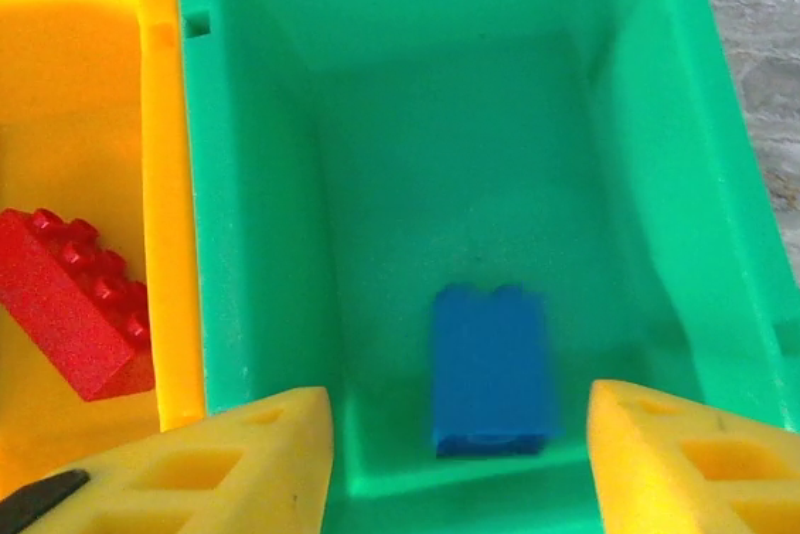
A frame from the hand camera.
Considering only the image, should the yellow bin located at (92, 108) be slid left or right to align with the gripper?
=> right
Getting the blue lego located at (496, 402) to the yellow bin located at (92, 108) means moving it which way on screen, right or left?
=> left
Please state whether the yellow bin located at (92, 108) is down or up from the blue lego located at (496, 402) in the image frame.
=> up
